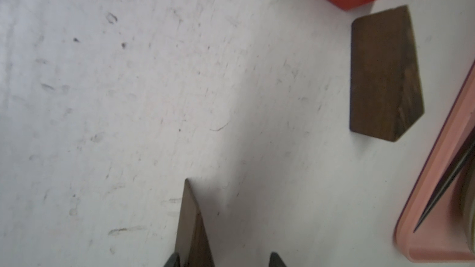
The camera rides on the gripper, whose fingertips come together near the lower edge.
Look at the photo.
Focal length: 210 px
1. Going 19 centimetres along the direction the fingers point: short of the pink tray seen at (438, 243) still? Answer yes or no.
No
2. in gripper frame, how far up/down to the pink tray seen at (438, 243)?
Down 10.5 centimetres
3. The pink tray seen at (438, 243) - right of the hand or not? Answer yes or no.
Yes
